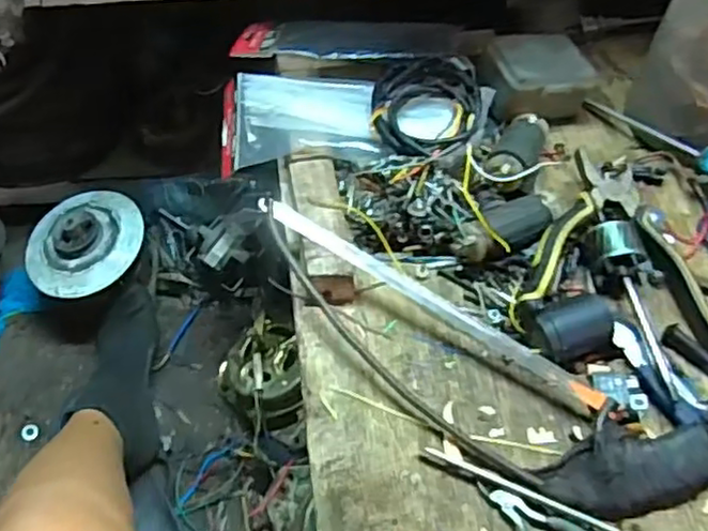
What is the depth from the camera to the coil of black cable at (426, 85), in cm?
63.2
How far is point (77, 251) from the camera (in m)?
0.87
